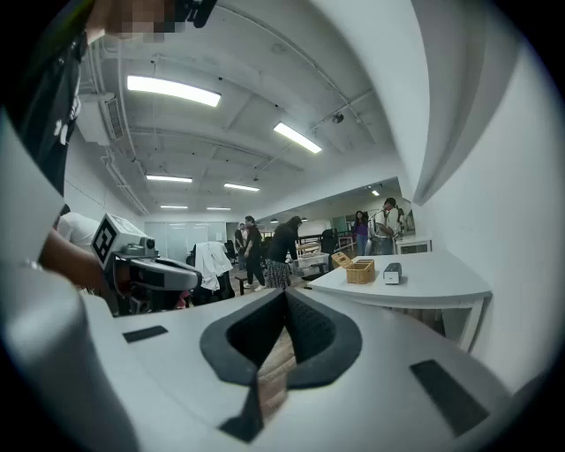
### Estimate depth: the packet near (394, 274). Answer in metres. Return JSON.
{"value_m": 0.6}

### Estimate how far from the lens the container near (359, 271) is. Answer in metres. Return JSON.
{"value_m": 0.7}

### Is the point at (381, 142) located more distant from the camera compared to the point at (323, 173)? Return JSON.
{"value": false}

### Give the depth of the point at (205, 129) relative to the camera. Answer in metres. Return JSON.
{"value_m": 2.3}

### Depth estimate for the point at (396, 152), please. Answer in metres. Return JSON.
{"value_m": 2.4}

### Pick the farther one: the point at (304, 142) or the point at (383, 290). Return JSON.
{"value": "point at (304, 142)"}

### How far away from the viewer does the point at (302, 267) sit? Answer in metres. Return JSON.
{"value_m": 2.0}

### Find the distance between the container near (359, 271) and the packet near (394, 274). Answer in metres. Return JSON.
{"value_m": 0.2}

